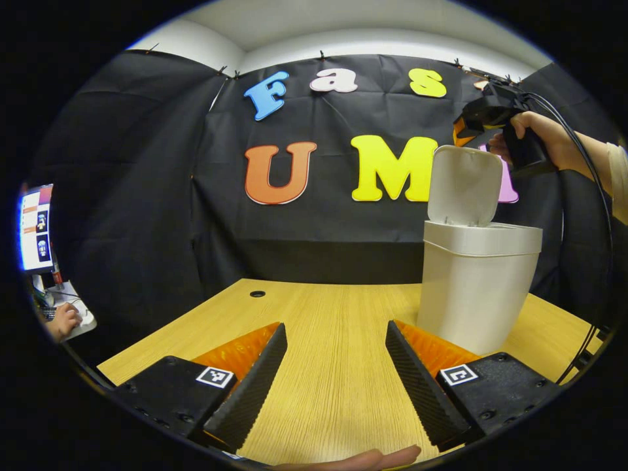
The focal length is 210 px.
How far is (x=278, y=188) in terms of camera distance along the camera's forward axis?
0.774 meters

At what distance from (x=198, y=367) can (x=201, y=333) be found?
40.3 centimetres

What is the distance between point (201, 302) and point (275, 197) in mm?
627

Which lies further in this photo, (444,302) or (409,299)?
(409,299)

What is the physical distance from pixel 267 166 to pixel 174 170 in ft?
1.344

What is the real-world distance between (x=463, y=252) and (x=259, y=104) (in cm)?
100.7

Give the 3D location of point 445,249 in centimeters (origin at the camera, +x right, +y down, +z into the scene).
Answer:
(19.6, 2.4, 26.8)

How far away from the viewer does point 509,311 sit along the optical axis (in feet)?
0.661

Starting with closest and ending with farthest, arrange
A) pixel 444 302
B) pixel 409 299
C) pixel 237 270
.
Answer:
pixel 444 302, pixel 409 299, pixel 237 270

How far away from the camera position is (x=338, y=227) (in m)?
0.723

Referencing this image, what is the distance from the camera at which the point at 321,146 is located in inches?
29.44

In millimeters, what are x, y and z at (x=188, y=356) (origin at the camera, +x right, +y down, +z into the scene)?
(-252, 256, 283)

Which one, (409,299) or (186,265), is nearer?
(409,299)

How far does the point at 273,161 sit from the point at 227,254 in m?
0.460

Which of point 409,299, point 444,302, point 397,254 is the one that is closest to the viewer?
point 444,302

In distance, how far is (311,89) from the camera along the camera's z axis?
734 millimetres

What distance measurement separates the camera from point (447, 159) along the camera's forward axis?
0.334 metres

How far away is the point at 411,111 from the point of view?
0.656 m

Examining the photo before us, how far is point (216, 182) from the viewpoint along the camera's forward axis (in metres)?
0.789

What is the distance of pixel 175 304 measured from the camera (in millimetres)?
690

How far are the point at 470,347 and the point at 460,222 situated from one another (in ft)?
0.984

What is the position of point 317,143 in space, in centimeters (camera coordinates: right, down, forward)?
(0.5, -40.9, 75.0)
